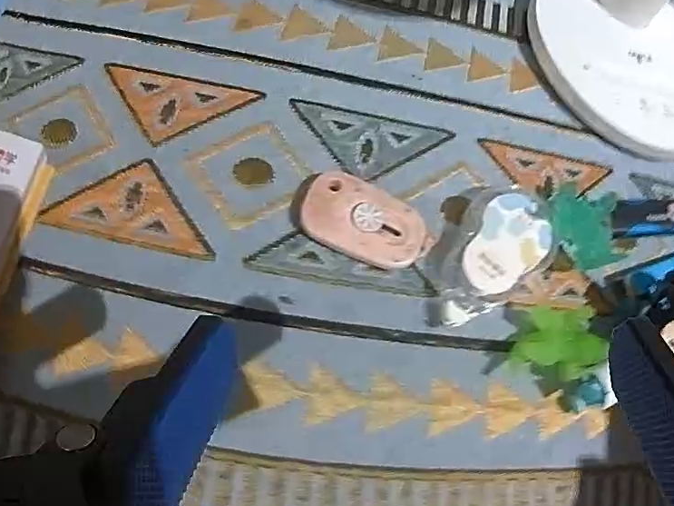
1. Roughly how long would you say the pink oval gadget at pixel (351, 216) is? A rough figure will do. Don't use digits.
Sixty millimetres.
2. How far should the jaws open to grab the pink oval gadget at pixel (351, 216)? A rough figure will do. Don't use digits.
Thirty-four millimetres.
